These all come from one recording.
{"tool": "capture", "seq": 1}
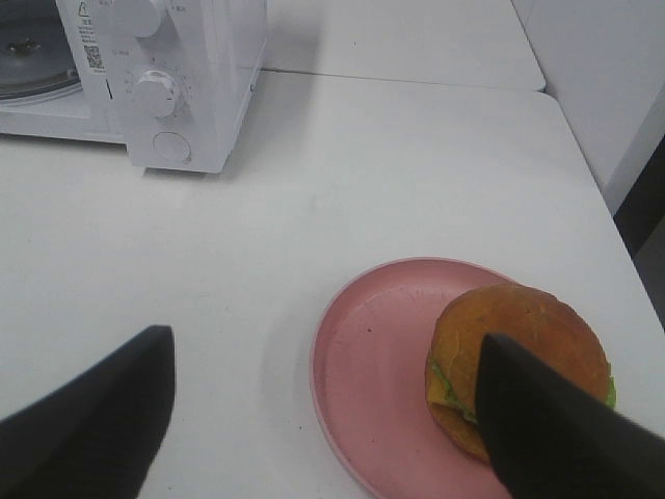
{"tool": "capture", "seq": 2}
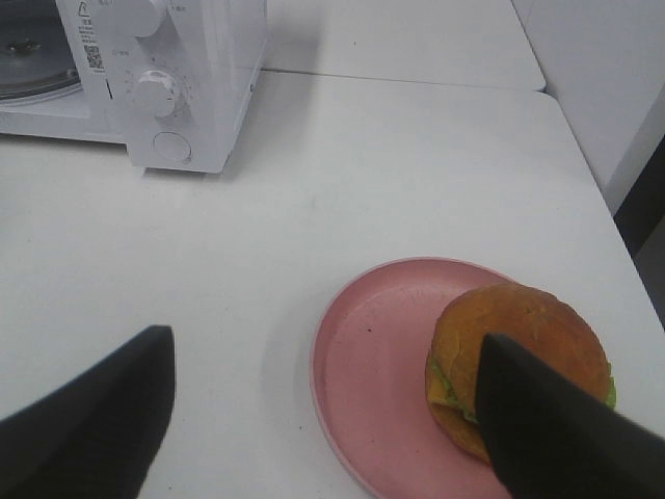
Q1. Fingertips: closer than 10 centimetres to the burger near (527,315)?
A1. No.

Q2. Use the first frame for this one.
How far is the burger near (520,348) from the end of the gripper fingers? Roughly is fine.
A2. Something like 4 centimetres.

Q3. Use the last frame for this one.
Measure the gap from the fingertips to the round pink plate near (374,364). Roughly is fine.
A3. I estimate 28 centimetres.

